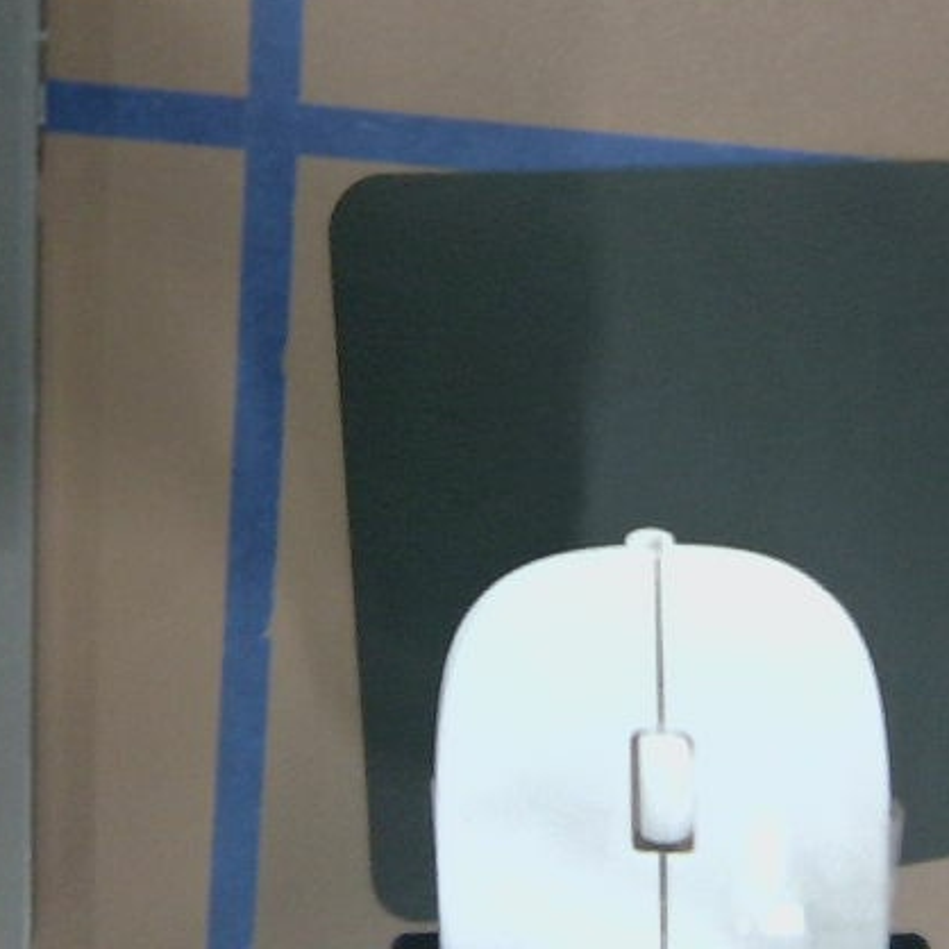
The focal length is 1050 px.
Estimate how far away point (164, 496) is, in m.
0.218
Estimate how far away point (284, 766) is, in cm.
23.0
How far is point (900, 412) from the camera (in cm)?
23.8
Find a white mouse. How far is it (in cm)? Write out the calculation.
Position in the image: (664, 754)
Edge pixels: (437, 738), (884, 738)
Span in the image = 884 - 437 = 447 px
True span ≈ 5.6 cm
Depth = focal length × true span / span in the image = 1050 × 5.6 / 447 = 13.2 cm
